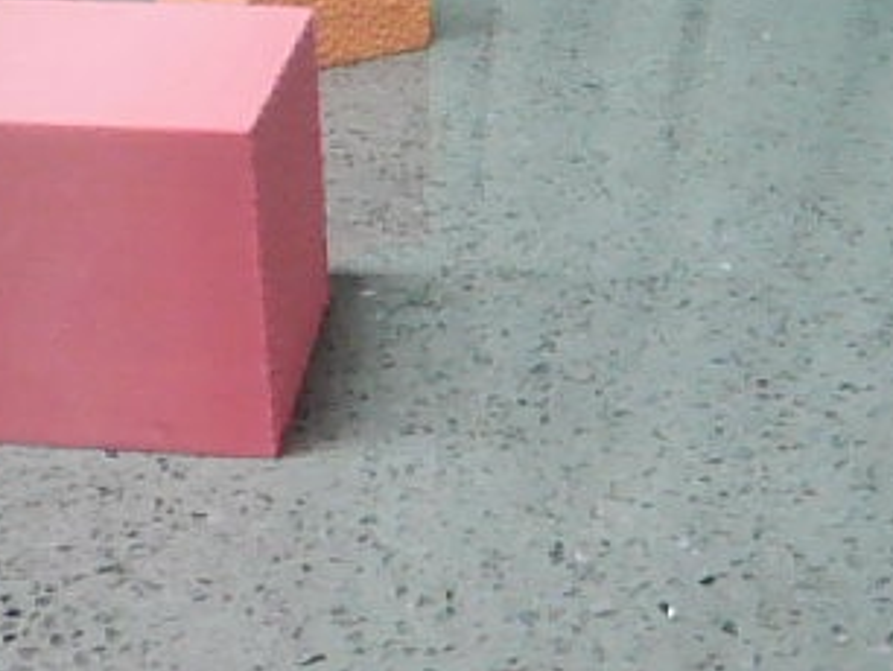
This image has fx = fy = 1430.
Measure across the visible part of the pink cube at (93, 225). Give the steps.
Physical size ≈ 8.3 cm
Edges: (89, 447), (99, 1)
Size in pixels = √((99 − 89)² + (447 − 1)²) = 446 px
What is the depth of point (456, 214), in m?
0.333
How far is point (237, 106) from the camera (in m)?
0.225
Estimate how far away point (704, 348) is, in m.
0.281
